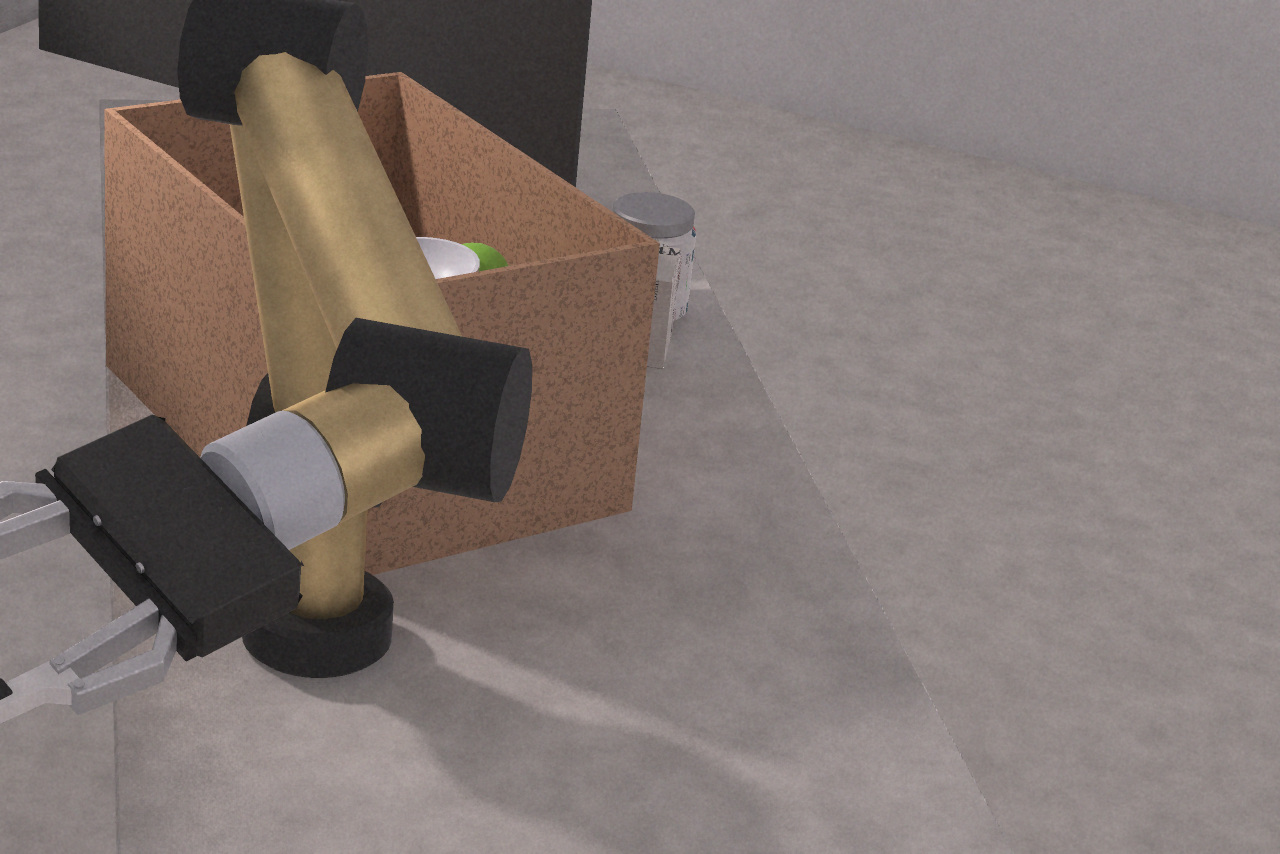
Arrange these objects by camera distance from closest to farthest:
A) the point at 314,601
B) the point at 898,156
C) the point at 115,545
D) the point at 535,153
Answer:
the point at 115,545, the point at 314,601, the point at 535,153, the point at 898,156

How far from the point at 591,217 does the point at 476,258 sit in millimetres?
98

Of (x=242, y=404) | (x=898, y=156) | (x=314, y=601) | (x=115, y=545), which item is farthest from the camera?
(x=898, y=156)

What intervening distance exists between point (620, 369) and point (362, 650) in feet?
1.002

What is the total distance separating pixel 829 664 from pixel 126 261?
2.112ft

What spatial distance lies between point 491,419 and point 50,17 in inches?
54.01

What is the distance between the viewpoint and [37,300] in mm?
4127

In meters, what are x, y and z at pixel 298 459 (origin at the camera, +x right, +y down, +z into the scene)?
(-0.154, 0.015, 1.114)

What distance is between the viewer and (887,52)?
516.7 cm

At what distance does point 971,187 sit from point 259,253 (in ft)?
12.137

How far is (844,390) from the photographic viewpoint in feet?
13.485

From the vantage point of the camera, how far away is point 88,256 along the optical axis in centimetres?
430.4

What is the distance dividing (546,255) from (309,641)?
415mm

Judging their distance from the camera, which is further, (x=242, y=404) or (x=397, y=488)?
(x=242, y=404)

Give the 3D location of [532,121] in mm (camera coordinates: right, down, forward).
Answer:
(-94, -268, 2163)

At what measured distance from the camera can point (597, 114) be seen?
2624 millimetres

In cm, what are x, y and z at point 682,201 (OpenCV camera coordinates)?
(3.7, -19.8, 216.1)

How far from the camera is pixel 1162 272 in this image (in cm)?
469.9

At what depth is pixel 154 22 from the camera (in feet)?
7.572

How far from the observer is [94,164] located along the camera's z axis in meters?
4.679

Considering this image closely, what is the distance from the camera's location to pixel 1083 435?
4.044 meters
